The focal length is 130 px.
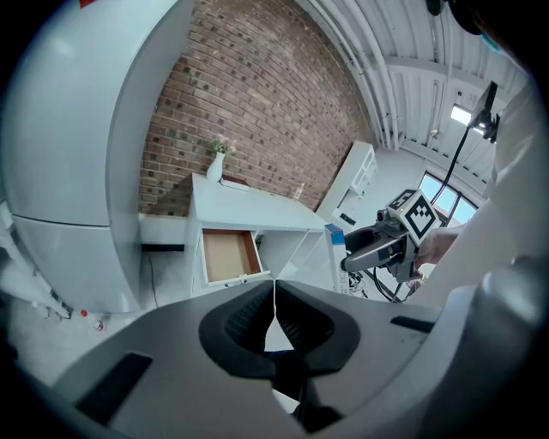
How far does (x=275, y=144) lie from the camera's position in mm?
1184

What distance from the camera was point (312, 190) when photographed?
1966 millimetres

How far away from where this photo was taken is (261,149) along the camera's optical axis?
113.5 centimetres

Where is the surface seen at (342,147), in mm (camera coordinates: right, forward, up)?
(1070, 1798, 1127)

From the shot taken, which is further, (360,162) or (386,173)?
(386,173)

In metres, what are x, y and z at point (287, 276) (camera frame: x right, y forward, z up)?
(0.149, 1.564, -0.754)

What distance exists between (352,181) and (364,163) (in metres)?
0.387

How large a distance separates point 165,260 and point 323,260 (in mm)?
2147

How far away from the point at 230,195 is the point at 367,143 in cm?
220.5

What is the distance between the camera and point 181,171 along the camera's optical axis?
2.770ft

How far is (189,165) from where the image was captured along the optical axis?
0.860m

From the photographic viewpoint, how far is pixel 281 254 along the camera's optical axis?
138.4 cm

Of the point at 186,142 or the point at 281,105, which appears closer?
the point at 186,142

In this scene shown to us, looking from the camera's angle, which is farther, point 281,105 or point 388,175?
point 388,175

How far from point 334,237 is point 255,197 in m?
0.937

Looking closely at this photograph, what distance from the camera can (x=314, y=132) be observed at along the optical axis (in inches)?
52.95

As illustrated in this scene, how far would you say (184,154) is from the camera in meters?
0.793

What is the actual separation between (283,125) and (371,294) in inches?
122.09

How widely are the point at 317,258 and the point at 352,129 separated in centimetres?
224.3

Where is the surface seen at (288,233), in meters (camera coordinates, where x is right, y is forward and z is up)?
(0.131, 1.337, -0.166)

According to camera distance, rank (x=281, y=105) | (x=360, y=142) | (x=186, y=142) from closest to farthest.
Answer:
(x=186, y=142) < (x=281, y=105) < (x=360, y=142)

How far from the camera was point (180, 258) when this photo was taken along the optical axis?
1067 millimetres

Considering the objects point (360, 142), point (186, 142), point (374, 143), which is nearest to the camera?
point (186, 142)
